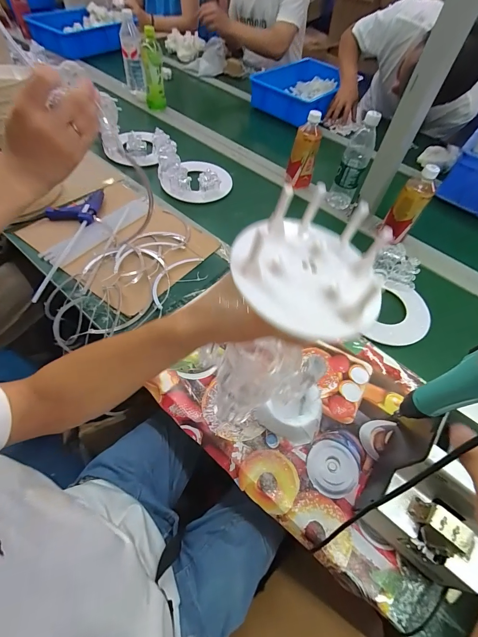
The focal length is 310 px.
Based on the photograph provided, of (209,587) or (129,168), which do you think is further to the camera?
(129,168)

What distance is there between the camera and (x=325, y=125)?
45.12 inches

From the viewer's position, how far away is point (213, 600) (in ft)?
1.474

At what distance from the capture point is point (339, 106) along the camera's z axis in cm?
110.4

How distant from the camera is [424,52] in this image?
0.546m

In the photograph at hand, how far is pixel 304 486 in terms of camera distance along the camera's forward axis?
1.453 feet

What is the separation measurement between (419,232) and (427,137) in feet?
1.418

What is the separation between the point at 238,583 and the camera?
1.548 feet

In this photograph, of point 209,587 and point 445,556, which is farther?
point 209,587

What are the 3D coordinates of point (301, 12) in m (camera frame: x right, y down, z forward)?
(0.278, -1.363, 1.379)

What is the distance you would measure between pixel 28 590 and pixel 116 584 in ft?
0.470

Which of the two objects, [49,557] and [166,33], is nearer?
[49,557]

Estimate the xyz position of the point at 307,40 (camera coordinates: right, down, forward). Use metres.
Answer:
(0.482, -1.965, 2.188)

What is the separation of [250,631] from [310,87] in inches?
66.45

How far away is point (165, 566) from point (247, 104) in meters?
1.463

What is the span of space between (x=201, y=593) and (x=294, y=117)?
4.829 feet

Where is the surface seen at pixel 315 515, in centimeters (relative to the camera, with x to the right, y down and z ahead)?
(10.4, 26.8, 42.3)

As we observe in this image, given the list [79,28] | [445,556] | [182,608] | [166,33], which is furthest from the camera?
[166,33]

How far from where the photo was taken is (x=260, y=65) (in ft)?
4.425

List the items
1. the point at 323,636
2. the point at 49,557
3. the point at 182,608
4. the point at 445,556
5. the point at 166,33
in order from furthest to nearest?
1. the point at 166,33
2. the point at 323,636
3. the point at 182,608
4. the point at 445,556
5. the point at 49,557

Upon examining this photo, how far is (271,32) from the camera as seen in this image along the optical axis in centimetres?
125.4

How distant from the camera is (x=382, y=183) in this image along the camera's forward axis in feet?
2.605

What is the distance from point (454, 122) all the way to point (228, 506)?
1405 mm
